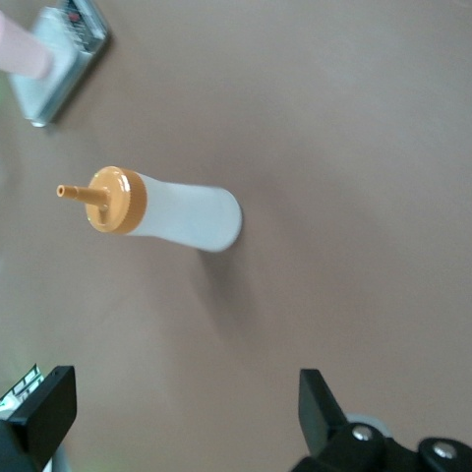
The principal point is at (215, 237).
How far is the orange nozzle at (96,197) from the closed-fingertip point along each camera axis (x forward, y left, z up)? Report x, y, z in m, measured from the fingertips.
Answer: (0.125, 0.080, 0.090)
